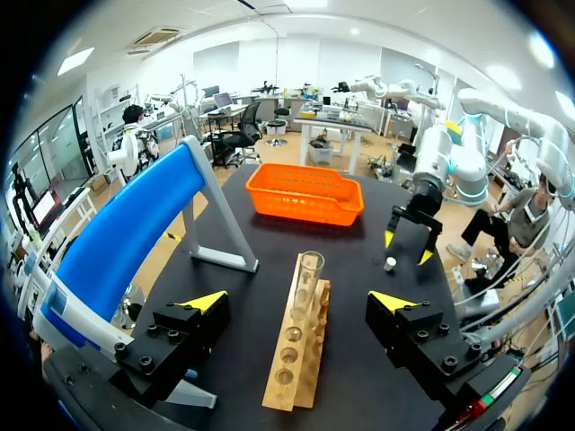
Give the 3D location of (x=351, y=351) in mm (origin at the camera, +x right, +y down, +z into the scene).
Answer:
(95, 218, 266)

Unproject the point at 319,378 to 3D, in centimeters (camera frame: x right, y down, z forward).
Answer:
(3.7, 24.7, 23.2)

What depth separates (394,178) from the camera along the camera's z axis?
2001 millimetres

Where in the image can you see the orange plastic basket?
[306, 193]

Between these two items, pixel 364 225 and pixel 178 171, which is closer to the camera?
pixel 178 171

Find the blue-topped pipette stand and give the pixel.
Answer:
(135, 242)

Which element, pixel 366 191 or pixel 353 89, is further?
pixel 353 89

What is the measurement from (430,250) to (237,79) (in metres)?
5.71

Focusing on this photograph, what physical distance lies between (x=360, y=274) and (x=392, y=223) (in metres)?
0.14

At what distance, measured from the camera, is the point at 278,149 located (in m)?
2.82

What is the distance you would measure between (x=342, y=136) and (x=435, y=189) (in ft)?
8.99

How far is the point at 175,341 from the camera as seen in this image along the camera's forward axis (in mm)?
52

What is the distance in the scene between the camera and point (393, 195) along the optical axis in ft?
2.05

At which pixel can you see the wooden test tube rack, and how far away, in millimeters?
(297, 349), 202 millimeters

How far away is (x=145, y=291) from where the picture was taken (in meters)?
1.04

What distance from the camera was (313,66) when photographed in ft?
11.43

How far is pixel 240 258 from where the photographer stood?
387 millimetres

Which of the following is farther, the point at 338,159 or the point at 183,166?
the point at 338,159

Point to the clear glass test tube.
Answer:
(308, 273)

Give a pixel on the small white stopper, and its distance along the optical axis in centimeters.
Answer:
[390,264], 37.7 centimeters

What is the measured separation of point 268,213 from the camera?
1.662 feet

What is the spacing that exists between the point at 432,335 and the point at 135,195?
24.7 cm
